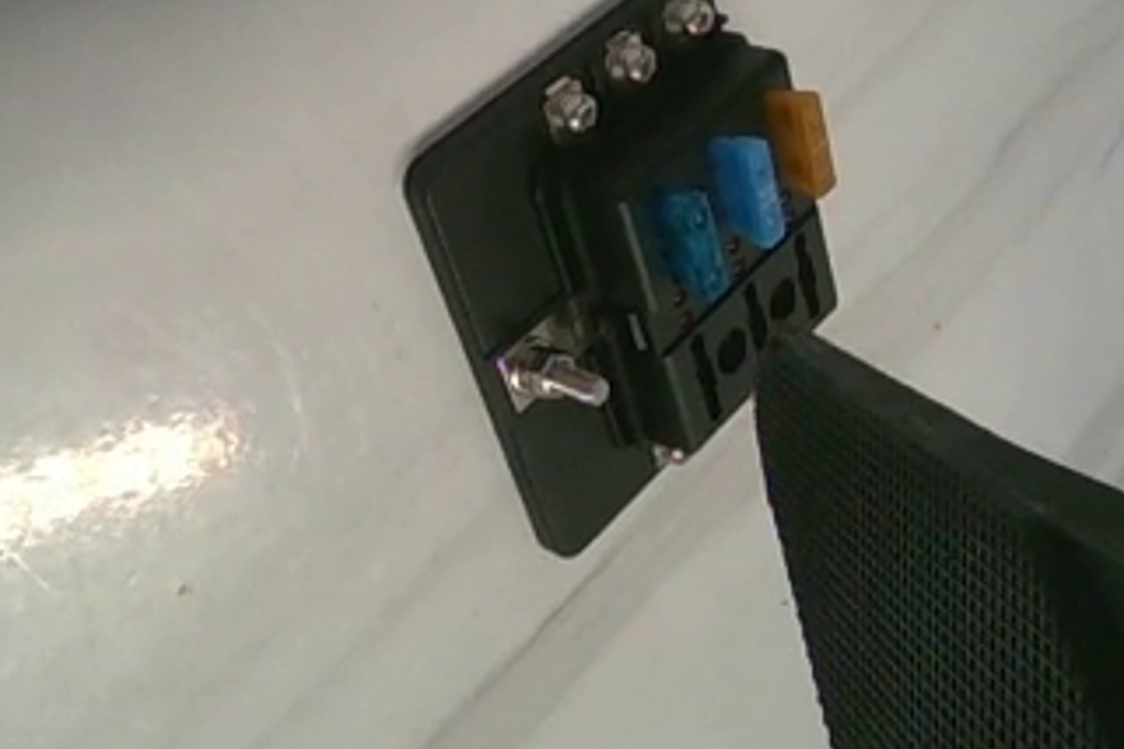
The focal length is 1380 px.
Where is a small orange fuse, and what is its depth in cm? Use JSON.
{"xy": [793, 113], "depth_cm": 22.4}
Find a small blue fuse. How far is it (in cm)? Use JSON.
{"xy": [737, 159], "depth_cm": 21.7}
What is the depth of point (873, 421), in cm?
11.6
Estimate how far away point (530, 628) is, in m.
0.25
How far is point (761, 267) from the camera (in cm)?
23.7
